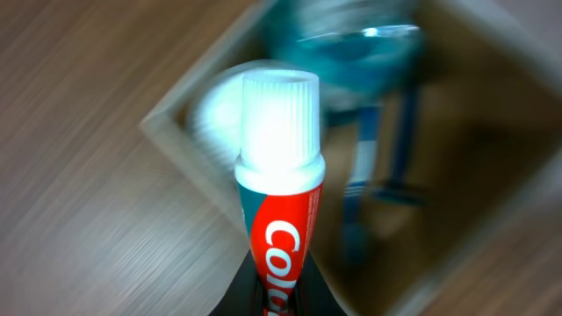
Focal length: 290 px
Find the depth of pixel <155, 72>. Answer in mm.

The depth is 285mm.

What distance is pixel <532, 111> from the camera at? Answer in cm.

Close to 25.3cm.

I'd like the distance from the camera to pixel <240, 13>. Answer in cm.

Approximately 28.1cm.

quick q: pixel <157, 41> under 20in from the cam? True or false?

True

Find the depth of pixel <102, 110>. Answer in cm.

It's roughly 28.7cm from the lens.

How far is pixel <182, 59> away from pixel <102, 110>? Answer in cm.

Just about 9.7cm.

